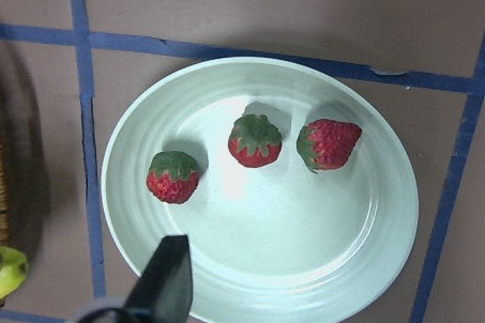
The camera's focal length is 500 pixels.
the strawberry located at column 324, row 144 physical width - 33 mm
3D dist the strawberry located at column 324, row 144 to the plate located at column 297, row 247 - 96 mm
depth at the strawberry located at column 324, row 144 - 282 mm
the plate camera distance - 341 mm
